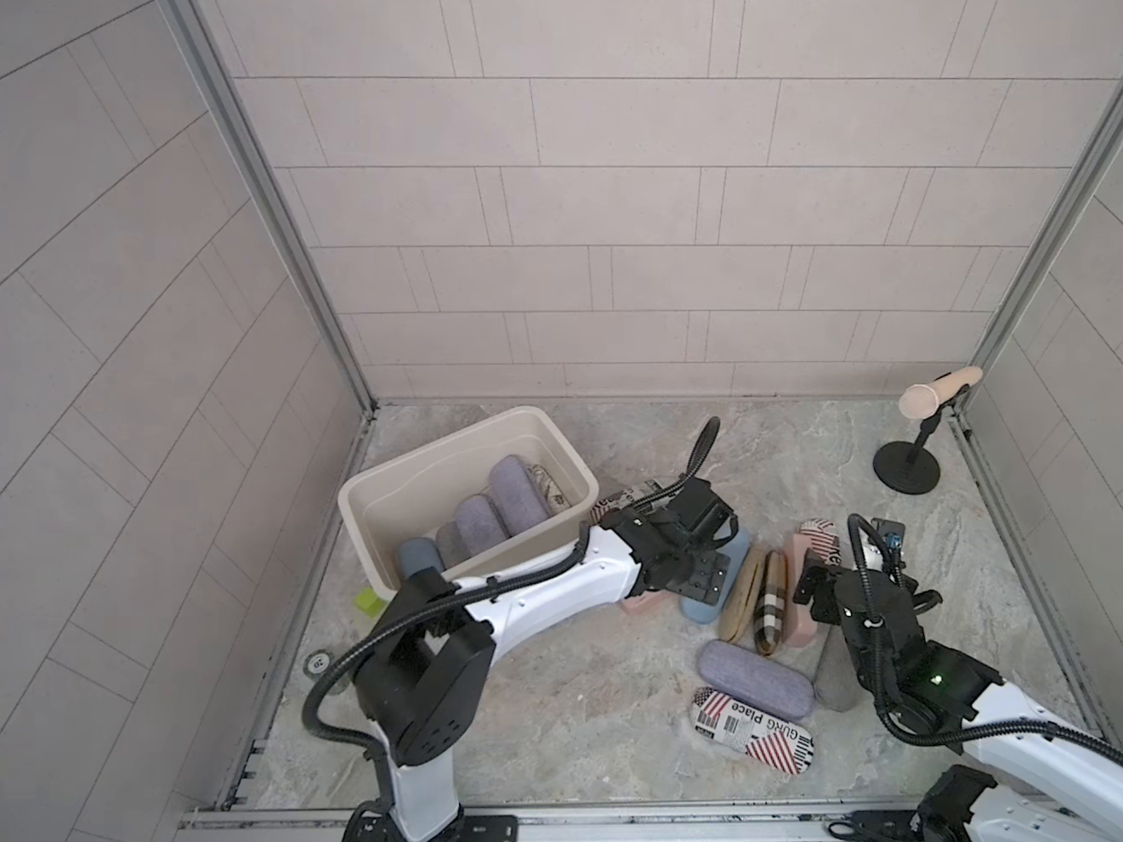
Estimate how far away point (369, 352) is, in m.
1.162
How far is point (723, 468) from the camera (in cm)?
112.2
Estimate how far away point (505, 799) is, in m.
0.778
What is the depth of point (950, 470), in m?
1.118
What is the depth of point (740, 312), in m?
1.119
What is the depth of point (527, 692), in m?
0.865
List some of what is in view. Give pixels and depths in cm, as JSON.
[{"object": "cream patterned glasses case", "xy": [552, 498], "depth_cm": 99.2}, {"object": "lilac case", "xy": [481, 528], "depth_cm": 94.5}, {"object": "dark grey oval case", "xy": [451, 545], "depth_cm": 97.5}, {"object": "pink microphone on black stand", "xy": [912, 469], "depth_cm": 110.2}, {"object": "flag newspaper case front", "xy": [779, 744], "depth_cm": 79.2}]
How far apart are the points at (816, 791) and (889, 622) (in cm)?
33.8
